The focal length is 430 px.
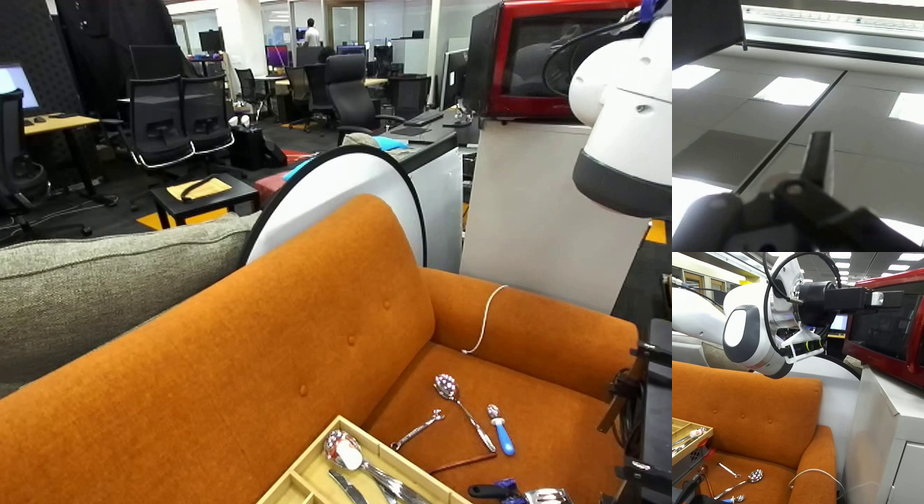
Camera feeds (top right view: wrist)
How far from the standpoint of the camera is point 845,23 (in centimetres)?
443.8

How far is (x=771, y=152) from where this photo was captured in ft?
9.31

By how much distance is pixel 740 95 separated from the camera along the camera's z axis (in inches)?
142.07

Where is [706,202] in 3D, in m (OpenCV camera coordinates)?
(-0.022, 0.019, 0.113)

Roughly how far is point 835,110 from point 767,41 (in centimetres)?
169.5

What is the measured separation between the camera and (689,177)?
8.697ft

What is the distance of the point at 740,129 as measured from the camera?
310.7 centimetres

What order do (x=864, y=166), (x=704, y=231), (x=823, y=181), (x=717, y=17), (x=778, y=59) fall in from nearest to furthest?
(x=704, y=231) < (x=823, y=181) < (x=717, y=17) < (x=864, y=166) < (x=778, y=59)

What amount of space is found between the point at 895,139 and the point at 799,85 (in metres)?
1.13

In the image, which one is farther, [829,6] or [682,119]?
[829,6]

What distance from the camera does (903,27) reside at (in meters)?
4.23

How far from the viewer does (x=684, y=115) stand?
10.941ft

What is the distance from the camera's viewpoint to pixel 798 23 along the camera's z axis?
15.234 ft

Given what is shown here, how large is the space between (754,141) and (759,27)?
2.15 meters

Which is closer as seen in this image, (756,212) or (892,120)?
(756,212)

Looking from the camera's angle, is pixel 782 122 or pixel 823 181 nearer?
pixel 823 181

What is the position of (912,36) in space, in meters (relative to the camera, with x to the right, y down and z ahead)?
(1.154, -0.912, 4.200)

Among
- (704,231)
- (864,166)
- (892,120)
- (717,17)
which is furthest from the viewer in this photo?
(892,120)

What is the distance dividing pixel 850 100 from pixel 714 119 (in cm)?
105.4

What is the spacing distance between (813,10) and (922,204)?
286.3cm

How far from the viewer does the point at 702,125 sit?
3.19m

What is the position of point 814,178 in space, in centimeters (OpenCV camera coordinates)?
(0.5, 1.5, 12.7)

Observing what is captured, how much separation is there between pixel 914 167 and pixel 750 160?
1021mm
